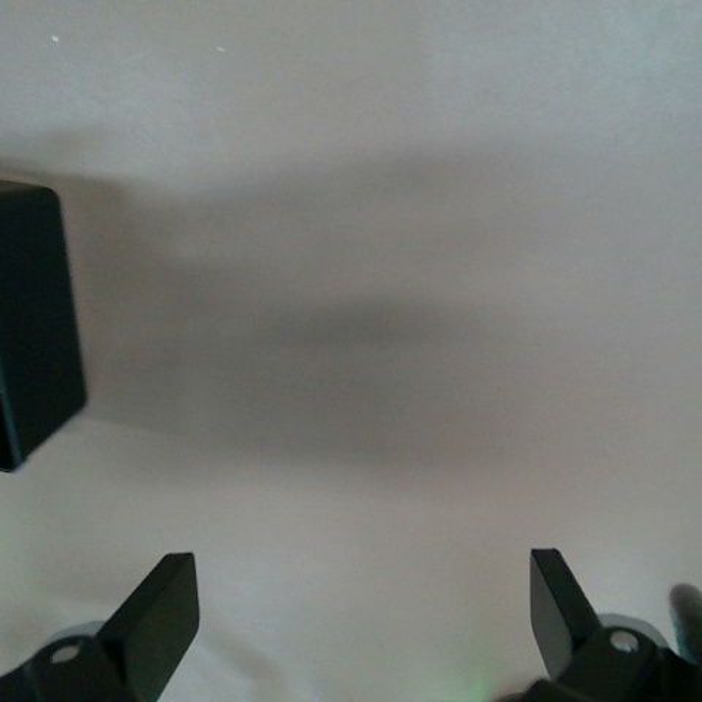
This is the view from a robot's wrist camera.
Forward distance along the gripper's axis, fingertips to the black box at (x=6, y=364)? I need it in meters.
0.295 meters
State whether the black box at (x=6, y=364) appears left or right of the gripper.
Left
